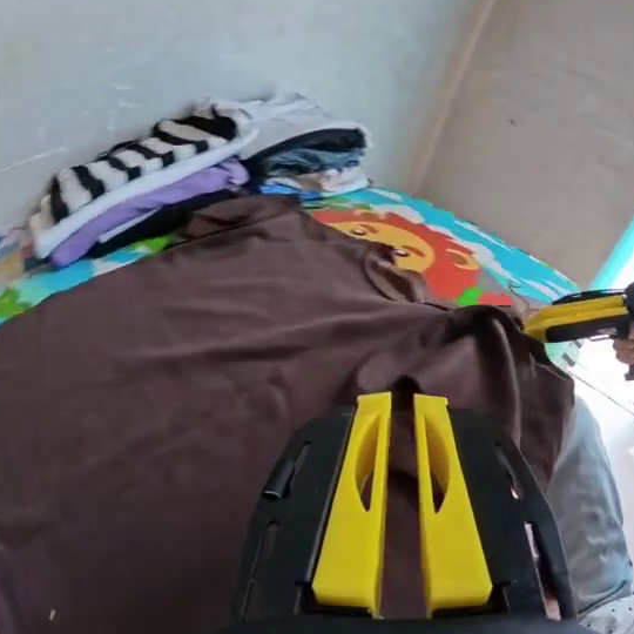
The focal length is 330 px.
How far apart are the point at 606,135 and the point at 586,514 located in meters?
1.88

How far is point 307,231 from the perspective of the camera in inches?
27.37

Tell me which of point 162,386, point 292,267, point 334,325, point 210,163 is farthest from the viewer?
point 210,163

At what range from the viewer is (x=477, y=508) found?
6.2cm

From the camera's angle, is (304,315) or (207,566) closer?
(207,566)

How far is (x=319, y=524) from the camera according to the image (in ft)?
0.22

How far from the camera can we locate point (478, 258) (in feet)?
2.46

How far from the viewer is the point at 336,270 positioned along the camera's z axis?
58.5 centimetres

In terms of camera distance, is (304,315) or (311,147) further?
(311,147)

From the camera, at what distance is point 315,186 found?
0.91 m

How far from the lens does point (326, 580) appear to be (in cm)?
5.5

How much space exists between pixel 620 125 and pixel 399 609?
7.035 feet

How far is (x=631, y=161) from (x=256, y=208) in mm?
1841

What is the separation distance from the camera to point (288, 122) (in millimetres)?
854

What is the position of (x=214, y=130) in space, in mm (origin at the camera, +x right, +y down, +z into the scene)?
(-268, -451, 758)

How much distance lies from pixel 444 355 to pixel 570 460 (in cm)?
34.3

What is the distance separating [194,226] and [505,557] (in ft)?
2.34

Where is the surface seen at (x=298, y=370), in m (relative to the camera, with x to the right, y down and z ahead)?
(-0.021, 0.059, 0.375)

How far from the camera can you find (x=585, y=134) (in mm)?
1262

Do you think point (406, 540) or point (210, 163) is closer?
point (406, 540)

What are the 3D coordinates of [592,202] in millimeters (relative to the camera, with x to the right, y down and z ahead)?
(1408, -726, 1351)

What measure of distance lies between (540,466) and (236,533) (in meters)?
0.33

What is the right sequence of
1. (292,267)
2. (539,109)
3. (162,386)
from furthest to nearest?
(539,109) > (292,267) > (162,386)
